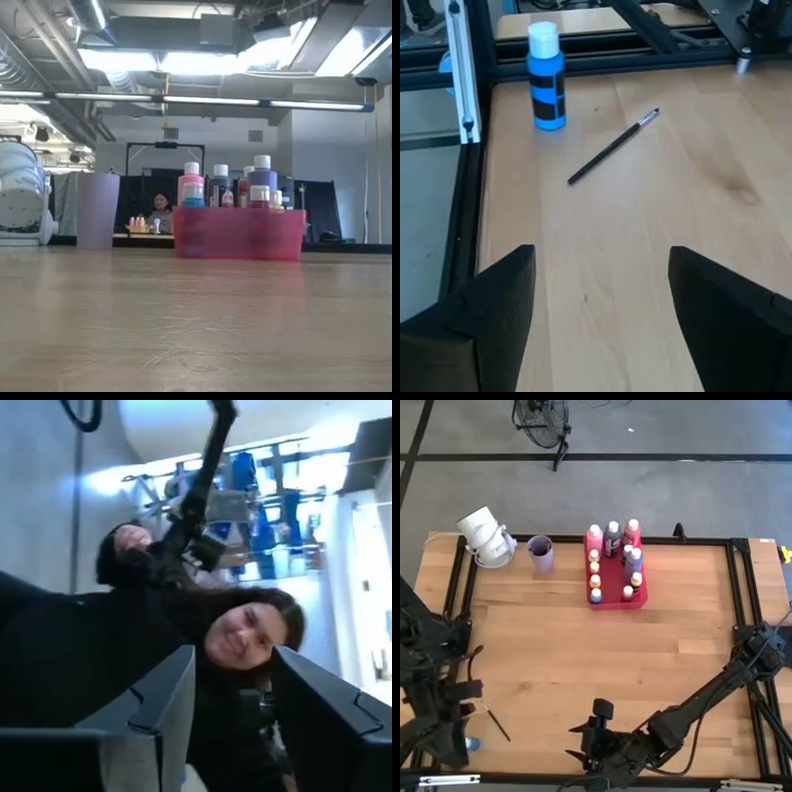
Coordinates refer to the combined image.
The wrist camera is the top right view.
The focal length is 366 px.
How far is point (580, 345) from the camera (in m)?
0.238
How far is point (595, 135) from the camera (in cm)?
37.2
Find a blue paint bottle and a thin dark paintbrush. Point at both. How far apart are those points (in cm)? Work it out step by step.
Blue paint bottle: pixel (546, 77), depth ~ 33.0 cm
Thin dark paintbrush: pixel (614, 146), depth ~ 35.5 cm
Offset across the image ~ 8.8 cm
Depth offset = 35.5 - 33.0 = 2.5 cm
Straight-line distance = sqrt(offset across the image**2 + depth offset**2) = sqrt(8.8**2 + 2.5**2) = 9.1 cm
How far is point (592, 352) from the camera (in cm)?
23.5
